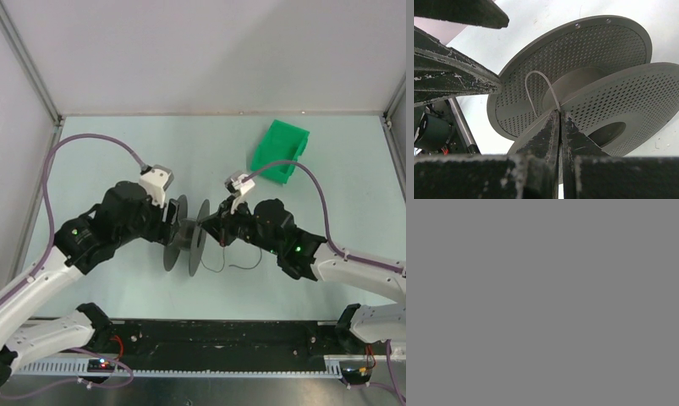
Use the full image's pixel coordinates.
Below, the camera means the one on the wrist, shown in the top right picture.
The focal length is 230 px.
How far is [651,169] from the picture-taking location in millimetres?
33

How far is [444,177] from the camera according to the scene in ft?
0.112

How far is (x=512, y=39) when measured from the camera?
50.2cm

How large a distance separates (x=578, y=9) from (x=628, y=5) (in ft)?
0.333

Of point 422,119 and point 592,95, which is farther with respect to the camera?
point 422,119

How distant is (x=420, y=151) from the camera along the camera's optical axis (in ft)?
1.568

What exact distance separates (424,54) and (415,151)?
0.440 m

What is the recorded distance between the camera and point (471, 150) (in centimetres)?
42.2

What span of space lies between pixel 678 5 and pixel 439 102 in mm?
508

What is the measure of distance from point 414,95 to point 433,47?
0.143 feet

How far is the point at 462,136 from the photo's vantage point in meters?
0.446

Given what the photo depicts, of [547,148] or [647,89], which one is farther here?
[647,89]

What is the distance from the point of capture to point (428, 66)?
0.439 ft

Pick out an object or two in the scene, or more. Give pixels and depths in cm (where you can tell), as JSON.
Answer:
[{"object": "thin dark cable", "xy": [550, 86]}, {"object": "grey perforated reel", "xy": [631, 89], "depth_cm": 16.7}]

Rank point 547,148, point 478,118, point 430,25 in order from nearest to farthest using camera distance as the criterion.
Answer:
1. point 547,148
2. point 478,118
3. point 430,25

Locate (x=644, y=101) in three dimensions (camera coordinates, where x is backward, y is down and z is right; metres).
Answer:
(-0.186, 0.002, 0.083)

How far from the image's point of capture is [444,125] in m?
0.436

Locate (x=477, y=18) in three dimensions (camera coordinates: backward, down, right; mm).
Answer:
(-189, -67, -57)
